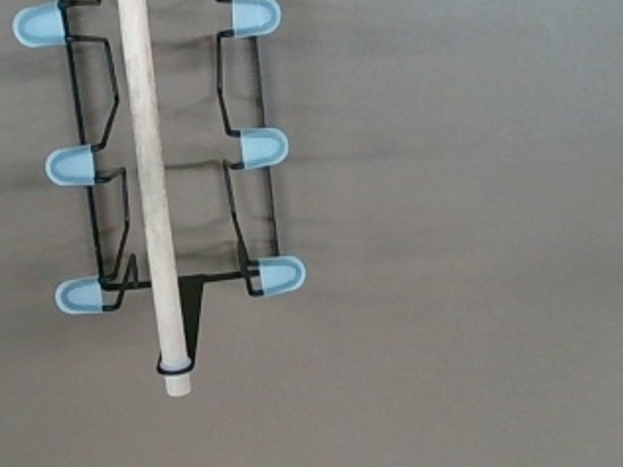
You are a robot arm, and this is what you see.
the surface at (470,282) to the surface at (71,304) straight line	28.9 cm
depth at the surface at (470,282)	58.3 cm
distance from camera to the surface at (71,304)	49.7 cm
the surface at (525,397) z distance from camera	61.1 cm
